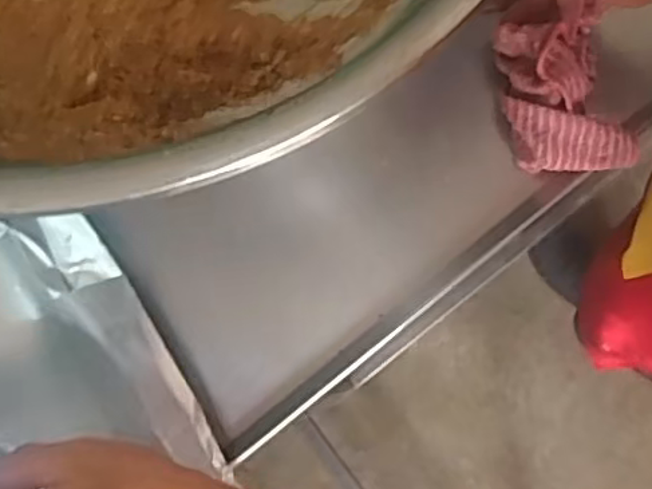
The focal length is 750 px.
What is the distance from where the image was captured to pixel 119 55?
0.57 metres

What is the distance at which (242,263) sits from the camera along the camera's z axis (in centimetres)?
64.1

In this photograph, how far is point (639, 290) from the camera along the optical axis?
576mm

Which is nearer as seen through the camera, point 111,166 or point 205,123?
point 111,166

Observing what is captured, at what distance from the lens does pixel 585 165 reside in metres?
0.55

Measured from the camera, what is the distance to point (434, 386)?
4.442ft

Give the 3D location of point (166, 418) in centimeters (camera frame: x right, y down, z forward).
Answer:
(-10.9, 12.1, 58.5)

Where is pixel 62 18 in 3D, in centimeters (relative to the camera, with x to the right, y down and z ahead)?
(-18.9, -16.6, 57.5)

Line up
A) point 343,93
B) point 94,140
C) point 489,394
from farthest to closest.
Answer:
point 489,394 > point 94,140 > point 343,93

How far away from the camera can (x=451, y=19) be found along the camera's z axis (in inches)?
15.91

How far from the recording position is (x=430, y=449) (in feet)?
4.31

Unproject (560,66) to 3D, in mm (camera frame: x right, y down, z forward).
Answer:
(175, -133, 536)

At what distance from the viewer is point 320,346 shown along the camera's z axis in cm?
61.5

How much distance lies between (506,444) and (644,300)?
30.42 inches

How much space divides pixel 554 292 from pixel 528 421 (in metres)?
0.23

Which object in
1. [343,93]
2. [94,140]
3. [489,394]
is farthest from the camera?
[489,394]

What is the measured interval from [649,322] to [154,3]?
1.495 ft

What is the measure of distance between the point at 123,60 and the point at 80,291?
169mm

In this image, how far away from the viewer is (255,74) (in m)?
0.60

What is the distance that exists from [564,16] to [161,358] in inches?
15.58

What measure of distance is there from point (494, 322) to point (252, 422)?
85.3 centimetres

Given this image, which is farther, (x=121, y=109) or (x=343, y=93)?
(x=121, y=109)

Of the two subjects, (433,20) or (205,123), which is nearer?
(433,20)
